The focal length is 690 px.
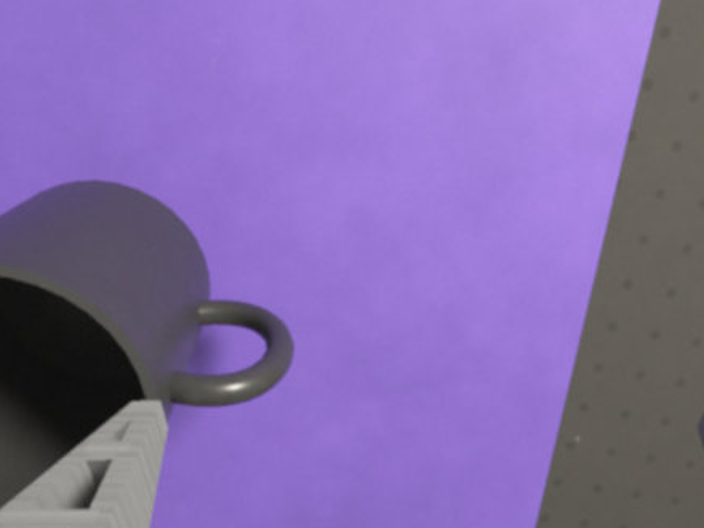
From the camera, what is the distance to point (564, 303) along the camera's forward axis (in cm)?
30.6

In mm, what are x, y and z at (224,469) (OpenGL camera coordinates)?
(-59, -96, -323)

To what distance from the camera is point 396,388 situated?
315 millimetres

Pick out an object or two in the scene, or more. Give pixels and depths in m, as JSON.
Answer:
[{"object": "mug", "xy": [21, 356], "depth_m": 0.288}]

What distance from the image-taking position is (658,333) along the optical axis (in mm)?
315

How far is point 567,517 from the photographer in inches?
13.58

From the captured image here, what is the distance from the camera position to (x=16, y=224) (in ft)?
0.698

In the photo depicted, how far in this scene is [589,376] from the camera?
1.050 feet

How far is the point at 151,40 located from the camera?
0.261 m

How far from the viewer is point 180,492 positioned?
325mm

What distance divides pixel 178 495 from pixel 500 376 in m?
0.160

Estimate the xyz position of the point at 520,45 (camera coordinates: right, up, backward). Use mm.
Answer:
(67, 87, -269)
